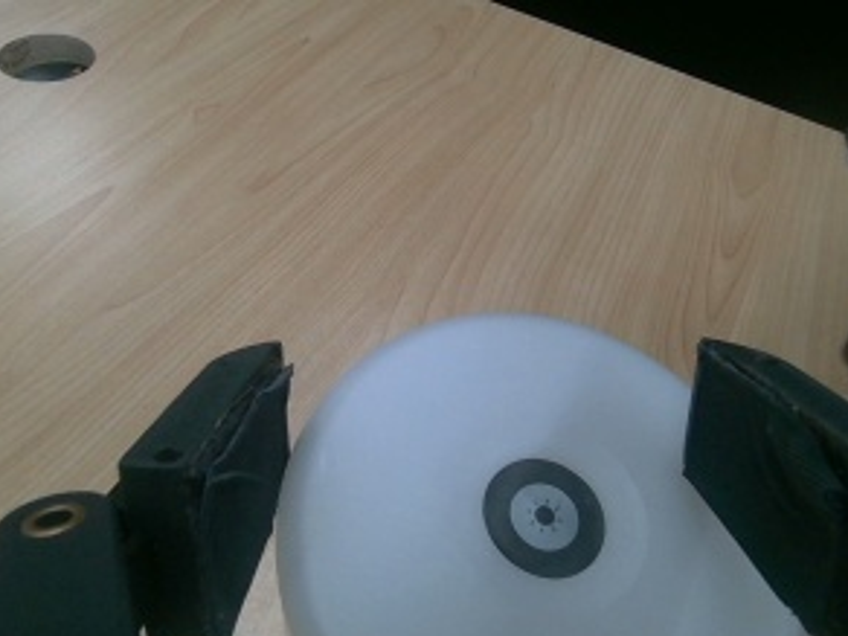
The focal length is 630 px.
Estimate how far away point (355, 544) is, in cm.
9.3
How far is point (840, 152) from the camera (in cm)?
40.7
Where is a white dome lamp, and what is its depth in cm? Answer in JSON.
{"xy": [512, 561], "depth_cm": 9.5}
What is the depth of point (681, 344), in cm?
28.6
